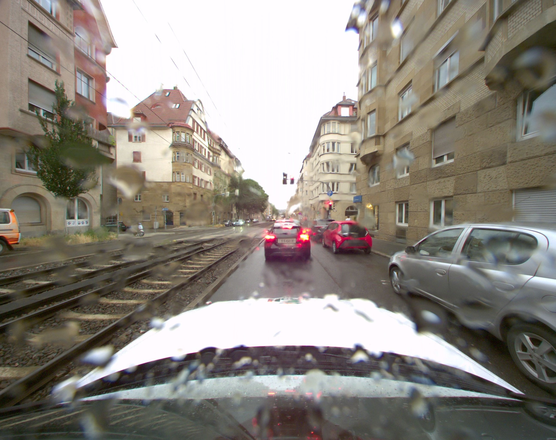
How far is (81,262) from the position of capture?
280 inches

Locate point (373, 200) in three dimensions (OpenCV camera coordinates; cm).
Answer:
(690, -134, 1573)

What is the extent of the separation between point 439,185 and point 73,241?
18901mm

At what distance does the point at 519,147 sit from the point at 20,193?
23952mm

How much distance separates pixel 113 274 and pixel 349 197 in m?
33.0

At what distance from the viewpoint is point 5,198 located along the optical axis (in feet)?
39.9

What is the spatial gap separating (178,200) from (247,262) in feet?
104

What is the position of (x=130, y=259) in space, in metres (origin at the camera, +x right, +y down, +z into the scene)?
(-6.32, 1.67, 8.67)

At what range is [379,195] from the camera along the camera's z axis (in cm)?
1457

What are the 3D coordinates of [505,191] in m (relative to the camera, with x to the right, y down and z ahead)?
(6.82, -0.81, 6.35)

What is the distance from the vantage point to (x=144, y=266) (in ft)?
22.0

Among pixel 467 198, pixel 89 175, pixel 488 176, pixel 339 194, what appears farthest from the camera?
pixel 339 194

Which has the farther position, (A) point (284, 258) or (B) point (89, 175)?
(B) point (89, 175)

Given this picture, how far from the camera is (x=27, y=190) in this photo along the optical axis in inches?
518

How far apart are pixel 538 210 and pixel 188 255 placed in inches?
446

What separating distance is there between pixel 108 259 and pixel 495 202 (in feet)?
45.4

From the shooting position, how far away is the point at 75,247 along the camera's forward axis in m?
11.3

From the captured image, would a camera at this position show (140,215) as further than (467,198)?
Yes

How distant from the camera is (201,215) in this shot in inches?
1615

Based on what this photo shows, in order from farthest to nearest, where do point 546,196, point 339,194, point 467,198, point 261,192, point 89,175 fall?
point 261,192
point 339,194
point 89,175
point 467,198
point 546,196

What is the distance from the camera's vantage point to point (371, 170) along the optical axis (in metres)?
16.5

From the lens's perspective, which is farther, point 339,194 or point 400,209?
point 339,194

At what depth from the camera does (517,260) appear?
6.95 feet
